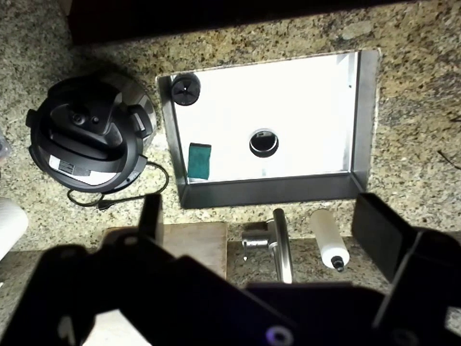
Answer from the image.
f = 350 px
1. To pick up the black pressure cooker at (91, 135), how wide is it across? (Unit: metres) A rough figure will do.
0.24 metres
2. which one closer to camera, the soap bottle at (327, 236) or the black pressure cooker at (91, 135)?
the black pressure cooker
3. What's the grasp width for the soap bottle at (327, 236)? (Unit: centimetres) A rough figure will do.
6 centimetres
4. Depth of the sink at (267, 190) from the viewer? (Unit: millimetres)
1079 millimetres
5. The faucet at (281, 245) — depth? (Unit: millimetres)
691 millimetres
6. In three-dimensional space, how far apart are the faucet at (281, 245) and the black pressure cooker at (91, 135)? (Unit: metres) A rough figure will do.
0.43 metres
